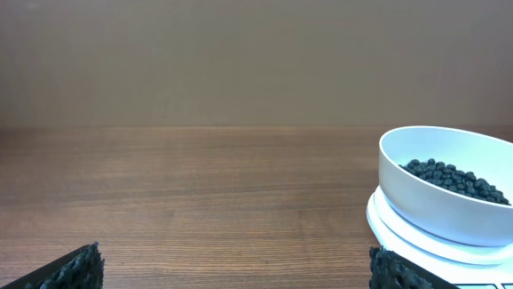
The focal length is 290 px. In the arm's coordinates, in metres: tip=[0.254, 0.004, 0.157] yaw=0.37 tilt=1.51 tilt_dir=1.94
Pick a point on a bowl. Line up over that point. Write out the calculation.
Bowl: at (468, 220)
Where the gripper would land: below the picture
Error right in the picture ~ 0.196 m
Error up in the picture ~ 0.124 m
Picture right, in the arm's axes = (cos(yaw), sin(yaw)) = (cos(0.37), sin(0.37)) = (0.932, 0.362)
Picture up, in the arm's axes = (-sin(yaw), cos(yaw)) = (-0.362, 0.932)
Move = error right * picture right + error up * picture up = 0.196 * (0.932, 0.362) + 0.124 * (-0.362, 0.932) = (0.138, 0.187) m
Target = tip + move = (0.254, 0.004) + (0.138, 0.187) = (0.392, 0.191) m
Length of the move = sqrt(0.138**2 + 0.187**2) = 0.232 m
Already lined up (within 0.02 m)? 0.232 >= 0.02, so no
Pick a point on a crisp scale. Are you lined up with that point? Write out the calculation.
Crisp scale: at (484, 269)
Where the gripper would land: below the picture
Error right in the picture ~ 0.229 m
Error up in the picture ~ 0.118 m
Picture right, in the arm's axes = (cos(yaw), sin(yaw)) = (cos(0.37), sin(0.37)) = (0.932, 0.362)
Picture up, in the arm's axes = (-sin(yaw), cos(yaw)) = (-0.362, 0.932)
Move = error right * picture right + error up * picture up = 0.229 * (0.932, 0.362) + 0.118 * (-0.362, 0.932) = (0.171, 0.193) m
Target = tip + move = (0.254, 0.004) + (0.171, 0.193) = (0.425, 0.197) m
Length of the move = sqrt(0.171**2 + 0.193**2) = 0.258 m
Lined up (within 0.02 m)? 0.258 >= 0.02, so no
